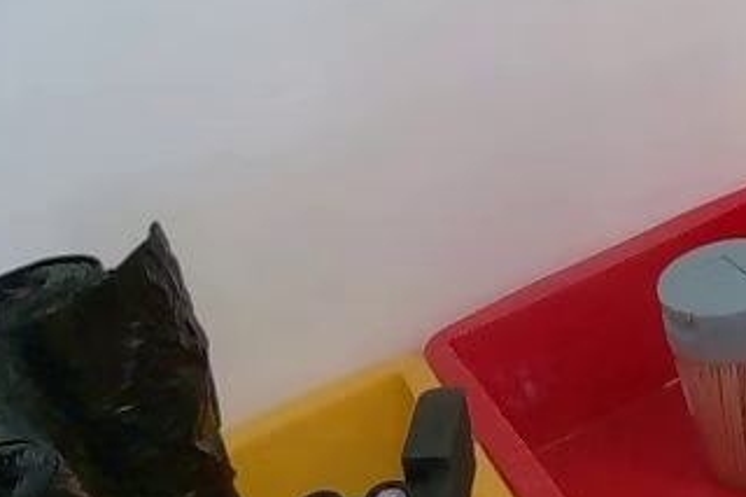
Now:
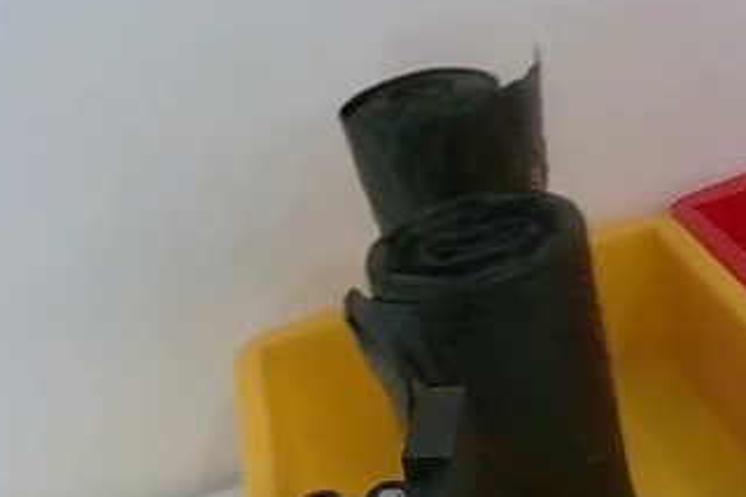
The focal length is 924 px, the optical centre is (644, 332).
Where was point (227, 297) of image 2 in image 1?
out of view
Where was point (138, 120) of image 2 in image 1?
out of view
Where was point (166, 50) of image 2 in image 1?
out of view
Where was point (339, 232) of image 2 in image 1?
hidden
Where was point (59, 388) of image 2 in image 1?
out of view
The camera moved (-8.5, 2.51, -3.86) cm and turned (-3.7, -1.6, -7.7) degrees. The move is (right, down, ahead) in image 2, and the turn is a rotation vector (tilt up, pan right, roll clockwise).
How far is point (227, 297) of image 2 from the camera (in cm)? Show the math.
In image 1: out of view, so can't triangulate
Depth ≈ 36.4 cm
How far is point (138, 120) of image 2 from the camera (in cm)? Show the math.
In image 1: out of view, so can't triangulate
Depth ≈ 32.2 cm
